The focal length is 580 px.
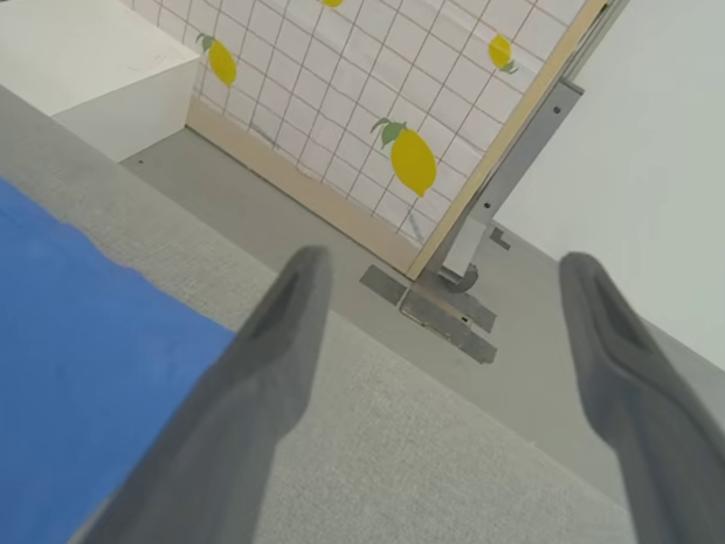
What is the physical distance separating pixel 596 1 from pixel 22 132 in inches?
22.80

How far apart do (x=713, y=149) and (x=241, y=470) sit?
921 mm

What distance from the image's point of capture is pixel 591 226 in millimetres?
955

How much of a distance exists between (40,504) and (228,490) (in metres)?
0.245

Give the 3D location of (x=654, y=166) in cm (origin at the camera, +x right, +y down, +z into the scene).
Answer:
(45.6, -16.2, 84.9)

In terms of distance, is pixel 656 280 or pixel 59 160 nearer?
pixel 59 160

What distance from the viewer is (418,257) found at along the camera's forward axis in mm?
938

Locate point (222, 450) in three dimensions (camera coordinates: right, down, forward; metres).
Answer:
(-0.016, 0.021, 0.073)

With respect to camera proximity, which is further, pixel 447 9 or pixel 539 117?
pixel 539 117

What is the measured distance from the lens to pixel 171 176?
94.8 centimetres

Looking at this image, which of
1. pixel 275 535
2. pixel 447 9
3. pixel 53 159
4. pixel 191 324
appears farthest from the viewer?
pixel 447 9

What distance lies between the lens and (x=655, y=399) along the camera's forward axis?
7.4 centimetres

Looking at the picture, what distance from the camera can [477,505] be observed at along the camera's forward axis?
0.357 metres

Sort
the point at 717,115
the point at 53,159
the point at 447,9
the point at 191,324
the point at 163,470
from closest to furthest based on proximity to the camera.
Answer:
the point at 163,470, the point at 191,324, the point at 53,159, the point at 447,9, the point at 717,115

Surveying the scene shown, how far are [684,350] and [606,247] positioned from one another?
25.6cm

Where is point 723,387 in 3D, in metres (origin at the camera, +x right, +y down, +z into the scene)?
(0.675, 0.219, 1.040)

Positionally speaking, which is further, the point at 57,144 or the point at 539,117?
the point at 539,117

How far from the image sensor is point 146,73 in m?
0.833

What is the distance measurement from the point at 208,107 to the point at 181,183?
0.134m

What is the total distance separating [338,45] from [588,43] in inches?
13.83

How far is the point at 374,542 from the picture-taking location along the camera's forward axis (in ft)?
1.038

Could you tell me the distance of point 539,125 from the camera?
0.856 m

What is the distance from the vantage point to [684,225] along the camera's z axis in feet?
2.891
